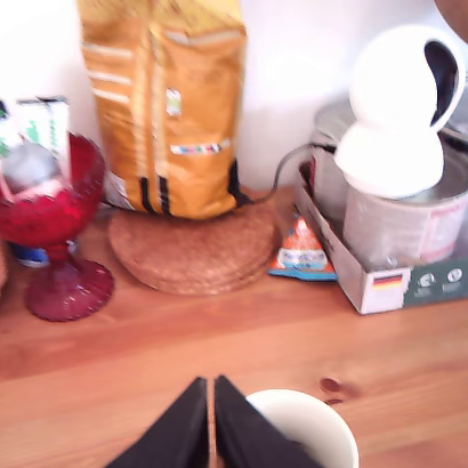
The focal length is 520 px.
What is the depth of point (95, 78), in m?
0.48
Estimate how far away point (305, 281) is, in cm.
53.3
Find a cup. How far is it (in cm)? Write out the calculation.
Position in the image: (305, 419)
Endpoints: (268, 389), (357, 462)
Apparent span = sqrt((357 - 268)^2 + (462 - 389)^2) = 115 px
Actual span: about 6.8 cm
Distance from the camera = focal length * actual span / apparent span = 520 * 6.8 / 115 = 30.7 cm
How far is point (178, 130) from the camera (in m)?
0.48
